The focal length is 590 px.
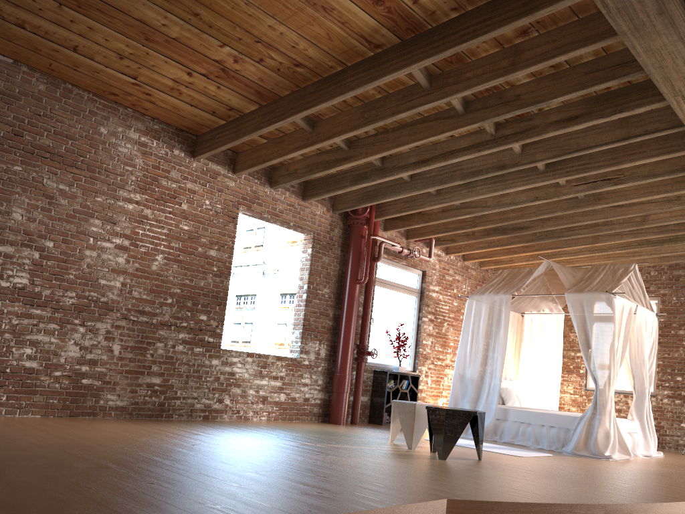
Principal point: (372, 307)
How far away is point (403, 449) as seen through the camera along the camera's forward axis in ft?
20.3

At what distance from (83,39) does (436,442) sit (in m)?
4.91

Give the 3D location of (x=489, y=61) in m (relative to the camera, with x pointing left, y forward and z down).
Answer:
(-1.00, 5.07, -2.11)

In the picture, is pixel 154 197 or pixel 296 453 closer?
pixel 296 453

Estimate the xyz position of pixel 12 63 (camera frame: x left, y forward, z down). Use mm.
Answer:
(3455, 5654, -2339)

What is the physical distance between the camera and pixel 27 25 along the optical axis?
200 inches

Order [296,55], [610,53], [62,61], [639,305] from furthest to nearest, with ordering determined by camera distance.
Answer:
[639,305], [62,61], [296,55], [610,53]

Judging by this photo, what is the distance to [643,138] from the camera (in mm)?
5897

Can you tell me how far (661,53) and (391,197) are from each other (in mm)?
4309

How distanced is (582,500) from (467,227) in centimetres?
572

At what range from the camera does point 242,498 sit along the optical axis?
3.14m

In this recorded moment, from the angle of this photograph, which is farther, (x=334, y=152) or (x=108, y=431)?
(x=334, y=152)

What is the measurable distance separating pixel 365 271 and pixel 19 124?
15.1 ft

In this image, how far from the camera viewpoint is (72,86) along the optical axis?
6.06 m

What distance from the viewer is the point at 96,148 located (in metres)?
6.24

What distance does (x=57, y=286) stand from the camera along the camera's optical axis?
234 inches

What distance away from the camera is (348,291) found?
8693 mm

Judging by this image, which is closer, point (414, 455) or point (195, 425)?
point (414, 455)

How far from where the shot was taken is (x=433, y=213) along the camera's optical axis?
8992mm

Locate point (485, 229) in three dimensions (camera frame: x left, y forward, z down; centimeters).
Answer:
(-186, 973, -130)

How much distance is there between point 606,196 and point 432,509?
5712 mm

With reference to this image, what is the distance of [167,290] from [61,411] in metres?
1.70

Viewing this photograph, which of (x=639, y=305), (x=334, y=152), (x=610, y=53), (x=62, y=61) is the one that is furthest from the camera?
(x=639, y=305)
